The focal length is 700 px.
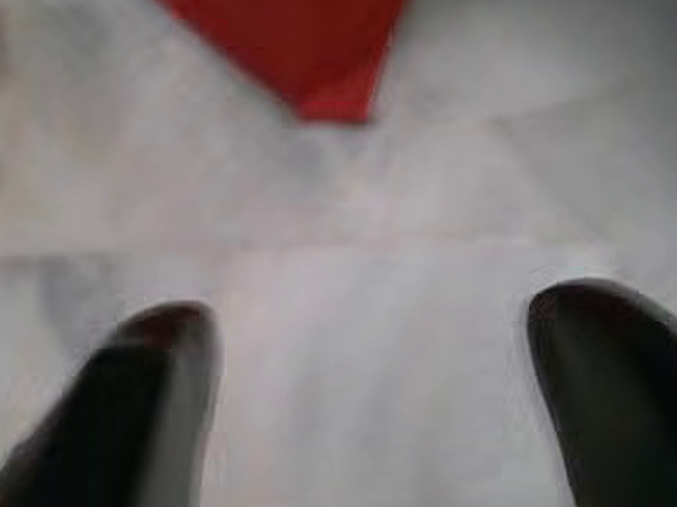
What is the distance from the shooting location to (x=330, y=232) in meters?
0.682

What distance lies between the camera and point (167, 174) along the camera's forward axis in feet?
2.317

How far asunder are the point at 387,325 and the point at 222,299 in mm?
160

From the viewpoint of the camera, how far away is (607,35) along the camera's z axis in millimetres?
838

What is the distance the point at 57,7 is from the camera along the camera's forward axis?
772 mm

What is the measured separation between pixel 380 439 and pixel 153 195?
0.329 m

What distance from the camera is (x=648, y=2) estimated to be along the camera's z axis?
2.830 ft

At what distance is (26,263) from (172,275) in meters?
0.163

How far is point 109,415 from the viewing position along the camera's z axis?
65 millimetres

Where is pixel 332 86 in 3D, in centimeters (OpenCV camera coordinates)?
(-0.8, -16.4, 69.4)

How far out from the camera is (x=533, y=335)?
0.106 meters

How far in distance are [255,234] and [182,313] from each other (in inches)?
23.53

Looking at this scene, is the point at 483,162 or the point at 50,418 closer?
the point at 50,418

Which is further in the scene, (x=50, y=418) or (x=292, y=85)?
(x=292, y=85)

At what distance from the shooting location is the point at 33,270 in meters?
0.698

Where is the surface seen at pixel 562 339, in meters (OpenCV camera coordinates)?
(0.029, 0.011, 0.094)

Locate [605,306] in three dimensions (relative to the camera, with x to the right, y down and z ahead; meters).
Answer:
(0.033, 0.007, 0.088)

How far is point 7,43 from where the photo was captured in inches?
30.17

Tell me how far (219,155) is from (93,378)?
25.72 inches

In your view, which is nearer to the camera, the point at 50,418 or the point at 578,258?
the point at 50,418

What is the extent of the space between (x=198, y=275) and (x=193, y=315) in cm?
59.7
